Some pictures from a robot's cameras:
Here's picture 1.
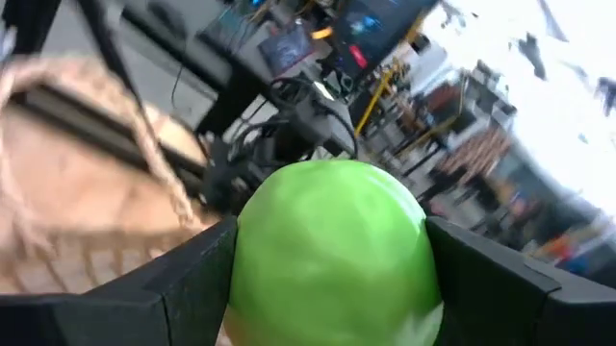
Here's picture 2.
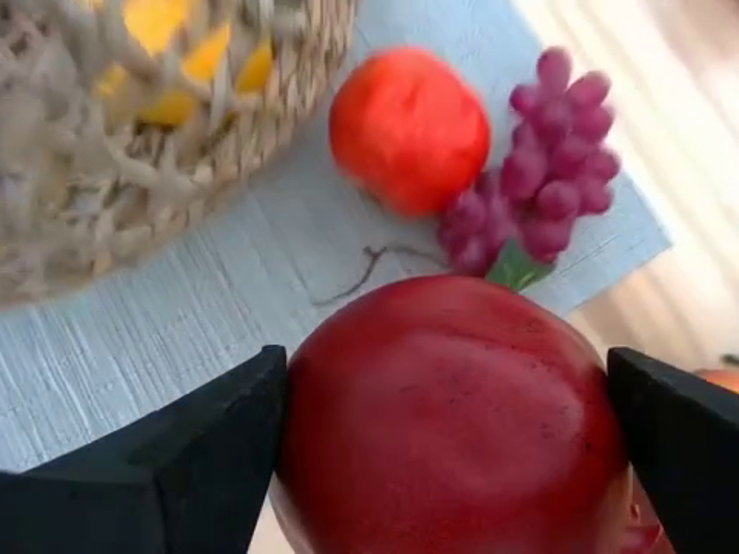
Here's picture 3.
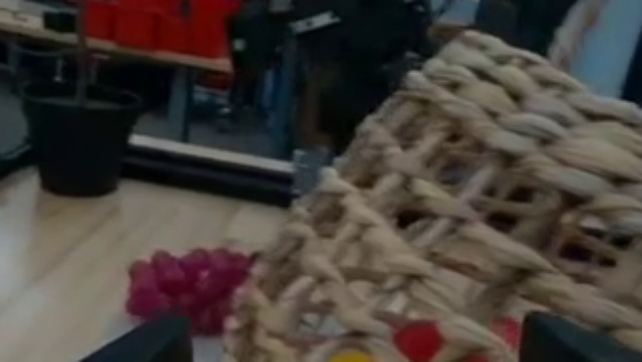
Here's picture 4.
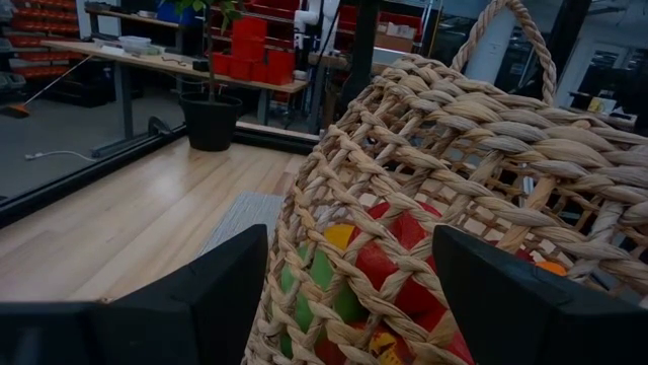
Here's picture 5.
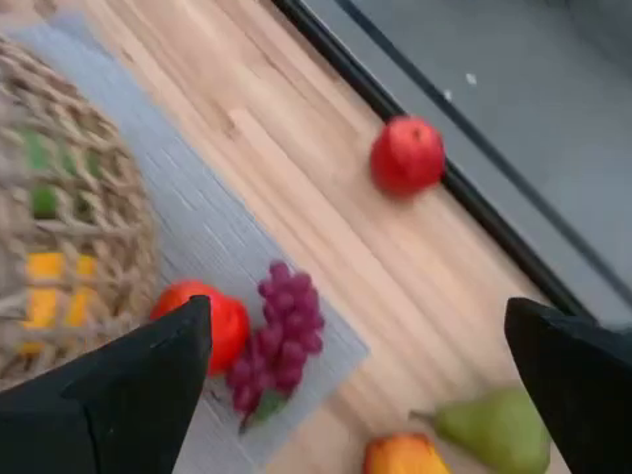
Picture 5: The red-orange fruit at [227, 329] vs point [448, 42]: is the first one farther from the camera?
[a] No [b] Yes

[a]

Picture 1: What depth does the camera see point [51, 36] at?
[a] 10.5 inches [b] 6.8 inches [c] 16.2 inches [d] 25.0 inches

[c]

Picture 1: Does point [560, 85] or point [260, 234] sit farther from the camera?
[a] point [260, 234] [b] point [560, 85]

[b]

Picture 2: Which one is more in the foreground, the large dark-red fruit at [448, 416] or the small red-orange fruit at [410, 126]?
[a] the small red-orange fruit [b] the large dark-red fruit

[b]

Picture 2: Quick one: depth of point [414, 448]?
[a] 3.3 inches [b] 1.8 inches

[a]

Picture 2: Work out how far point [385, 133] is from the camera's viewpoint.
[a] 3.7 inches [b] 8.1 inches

[b]

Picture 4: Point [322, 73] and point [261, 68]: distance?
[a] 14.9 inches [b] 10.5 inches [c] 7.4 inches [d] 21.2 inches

[d]

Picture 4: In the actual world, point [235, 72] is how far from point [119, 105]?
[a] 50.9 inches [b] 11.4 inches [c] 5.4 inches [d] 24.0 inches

[a]

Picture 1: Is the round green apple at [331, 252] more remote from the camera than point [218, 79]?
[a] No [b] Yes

[a]

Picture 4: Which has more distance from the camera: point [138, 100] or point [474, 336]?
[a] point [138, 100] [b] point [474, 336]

[a]

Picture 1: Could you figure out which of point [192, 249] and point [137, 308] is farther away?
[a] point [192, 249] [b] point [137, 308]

[a]

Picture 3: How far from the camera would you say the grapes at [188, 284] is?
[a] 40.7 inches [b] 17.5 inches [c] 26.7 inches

[b]

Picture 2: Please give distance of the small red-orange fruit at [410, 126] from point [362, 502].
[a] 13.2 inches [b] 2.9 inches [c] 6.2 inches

[c]

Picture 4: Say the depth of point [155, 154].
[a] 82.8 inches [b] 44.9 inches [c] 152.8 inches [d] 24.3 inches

[d]

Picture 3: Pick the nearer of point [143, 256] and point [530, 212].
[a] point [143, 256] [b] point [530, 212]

[b]

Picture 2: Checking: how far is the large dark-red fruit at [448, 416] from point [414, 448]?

0.3 inches

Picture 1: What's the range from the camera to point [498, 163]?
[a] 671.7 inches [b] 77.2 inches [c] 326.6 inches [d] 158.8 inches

[d]

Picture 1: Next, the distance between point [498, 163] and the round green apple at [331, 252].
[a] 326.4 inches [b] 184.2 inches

[b]

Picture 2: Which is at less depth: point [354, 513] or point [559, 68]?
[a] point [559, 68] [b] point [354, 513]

[b]

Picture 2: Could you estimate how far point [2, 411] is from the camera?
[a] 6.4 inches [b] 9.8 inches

[b]

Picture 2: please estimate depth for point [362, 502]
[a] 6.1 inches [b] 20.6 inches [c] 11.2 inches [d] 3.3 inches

[d]

